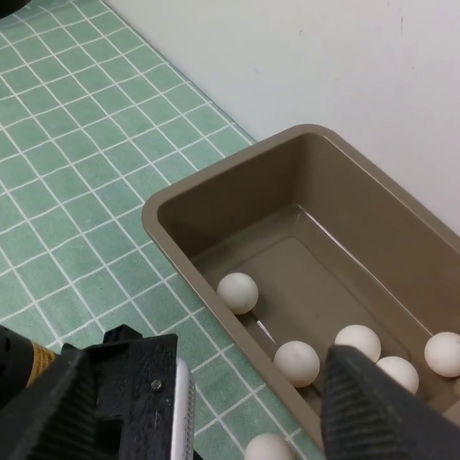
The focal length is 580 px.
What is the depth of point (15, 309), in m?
0.55
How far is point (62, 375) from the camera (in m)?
0.10
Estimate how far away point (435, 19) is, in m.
0.44
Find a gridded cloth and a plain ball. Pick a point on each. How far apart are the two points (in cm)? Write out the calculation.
Gridded cloth: pixel (15, 135), depth ≈ 69.3 cm
Plain ball: pixel (296, 358), depth ≈ 49.8 cm
Gap across the image ≈ 37.6 cm
Depth gap = 69.3 - 49.8 = 19.5 cm
Total distance = sqrt(gap across the image^2 + depth gap^2) = sqrt(37.6^2 + 19.5^2) = 42.4 cm
